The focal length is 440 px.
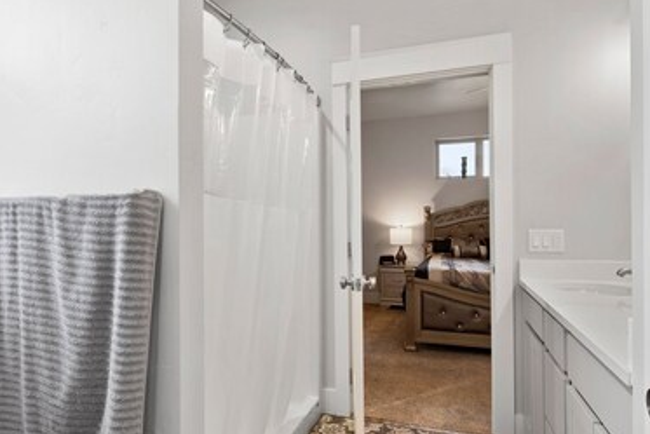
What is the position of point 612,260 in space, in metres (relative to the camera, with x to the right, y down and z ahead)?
(1.37, 0.21, 2.26)

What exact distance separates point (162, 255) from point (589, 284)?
6.35 feet

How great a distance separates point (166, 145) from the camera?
1.15 m

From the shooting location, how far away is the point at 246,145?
68.7 inches

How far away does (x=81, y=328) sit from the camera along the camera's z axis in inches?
43.0

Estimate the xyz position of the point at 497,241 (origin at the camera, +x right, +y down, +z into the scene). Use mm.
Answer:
(863, 126, 2340)

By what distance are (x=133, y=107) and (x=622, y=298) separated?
6.41ft

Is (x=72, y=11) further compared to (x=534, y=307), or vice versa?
(x=534, y=307)

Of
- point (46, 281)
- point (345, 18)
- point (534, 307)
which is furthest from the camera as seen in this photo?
point (345, 18)

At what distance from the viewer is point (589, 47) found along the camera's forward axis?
2.27 meters

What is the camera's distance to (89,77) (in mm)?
1228

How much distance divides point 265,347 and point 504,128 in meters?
1.59

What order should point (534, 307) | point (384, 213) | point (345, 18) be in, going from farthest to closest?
point (384, 213) → point (345, 18) → point (534, 307)

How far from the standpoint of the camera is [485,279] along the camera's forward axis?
3880 millimetres

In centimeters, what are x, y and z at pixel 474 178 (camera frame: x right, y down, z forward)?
(195, -50, 608)

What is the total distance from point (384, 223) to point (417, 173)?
83 cm

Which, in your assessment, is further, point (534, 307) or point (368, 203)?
point (368, 203)

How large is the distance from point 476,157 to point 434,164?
1.74 ft

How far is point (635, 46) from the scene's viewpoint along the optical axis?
815 millimetres

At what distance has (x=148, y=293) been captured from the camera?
1087 millimetres

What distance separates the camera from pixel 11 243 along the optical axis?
3.99 feet

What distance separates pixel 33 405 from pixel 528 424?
2.11 metres
